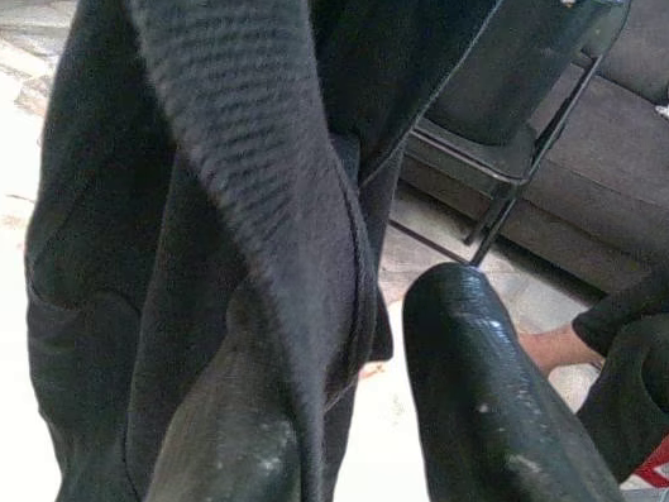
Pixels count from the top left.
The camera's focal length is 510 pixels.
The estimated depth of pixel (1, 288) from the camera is 32.4 inches.
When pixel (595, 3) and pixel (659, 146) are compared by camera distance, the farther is pixel (659, 146).
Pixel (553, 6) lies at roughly 34.2 inches from the camera.
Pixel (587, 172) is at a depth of 43.0 inches.
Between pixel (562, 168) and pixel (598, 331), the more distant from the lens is pixel (562, 168).
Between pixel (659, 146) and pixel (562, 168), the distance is 8.1 inches.
